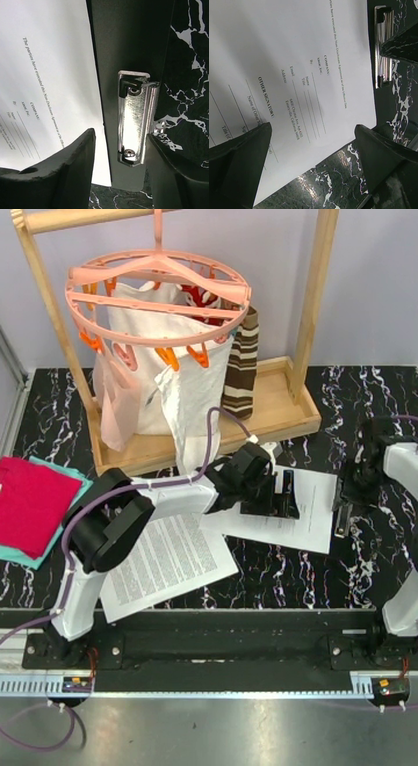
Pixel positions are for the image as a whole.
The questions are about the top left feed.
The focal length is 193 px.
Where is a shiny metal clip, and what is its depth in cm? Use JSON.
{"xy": [136, 120], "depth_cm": 16.1}
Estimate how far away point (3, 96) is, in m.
0.171
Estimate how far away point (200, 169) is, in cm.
7.8
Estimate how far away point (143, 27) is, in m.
0.114
